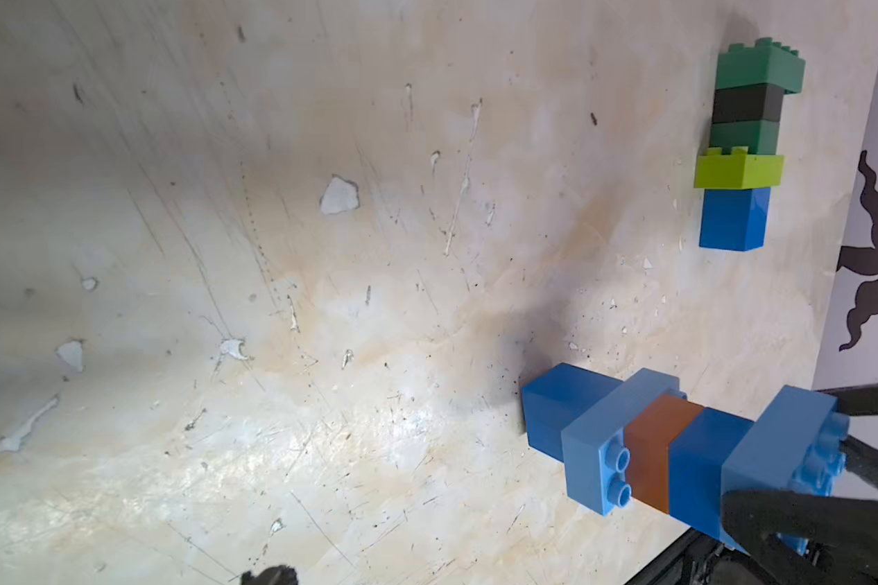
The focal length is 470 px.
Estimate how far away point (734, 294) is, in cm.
39.3
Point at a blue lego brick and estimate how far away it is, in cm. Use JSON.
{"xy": [596, 457], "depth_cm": 17.9}
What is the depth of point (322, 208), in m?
0.150
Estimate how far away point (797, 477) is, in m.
0.154
